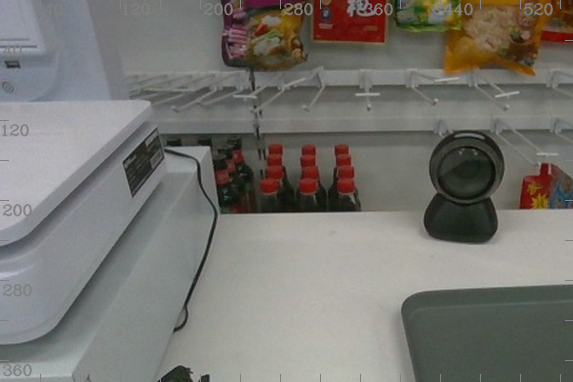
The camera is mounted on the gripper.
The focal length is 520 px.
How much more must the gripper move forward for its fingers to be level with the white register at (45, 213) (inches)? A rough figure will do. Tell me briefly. Estimated 8 inches.
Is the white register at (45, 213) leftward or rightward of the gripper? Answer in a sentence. For the white register at (45, 213), it's left.
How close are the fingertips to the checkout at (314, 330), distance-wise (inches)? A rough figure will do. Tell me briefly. About 16 inches from the checkout at (314, 330).
